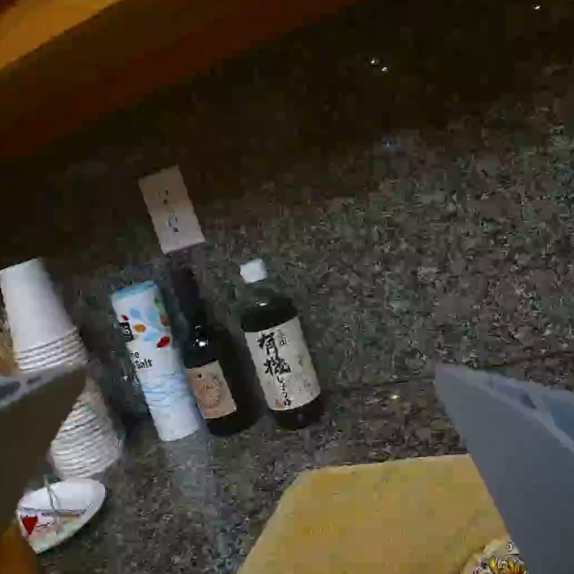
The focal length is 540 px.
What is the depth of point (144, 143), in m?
0.733
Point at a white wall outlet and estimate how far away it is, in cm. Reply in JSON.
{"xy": [172, 212], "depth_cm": 73.6}
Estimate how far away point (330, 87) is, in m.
0.631
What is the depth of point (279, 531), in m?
0.440
